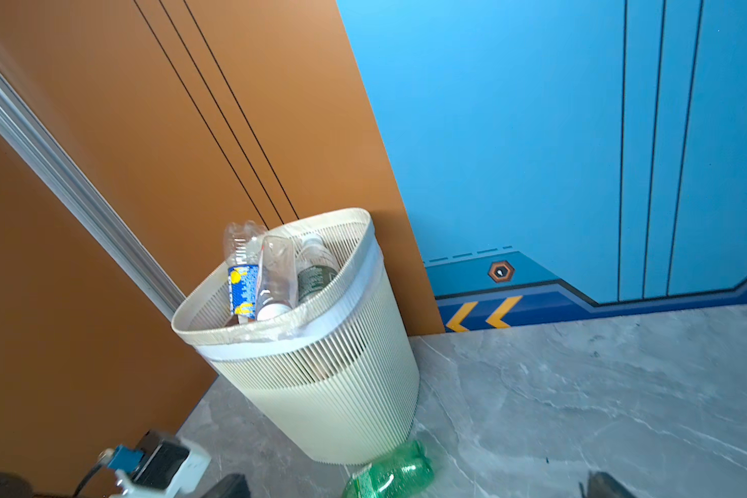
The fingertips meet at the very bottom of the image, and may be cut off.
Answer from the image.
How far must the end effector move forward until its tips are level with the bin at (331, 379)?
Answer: 26 centimeters
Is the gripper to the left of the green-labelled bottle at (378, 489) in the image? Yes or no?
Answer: no
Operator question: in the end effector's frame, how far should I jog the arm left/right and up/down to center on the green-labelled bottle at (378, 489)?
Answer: 4 centimeters left, then 32 centimeters down
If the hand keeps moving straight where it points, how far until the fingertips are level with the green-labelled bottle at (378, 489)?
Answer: 22 centimeters
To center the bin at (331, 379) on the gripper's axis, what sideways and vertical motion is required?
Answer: 10 centimeters left, then 18 centimeters down
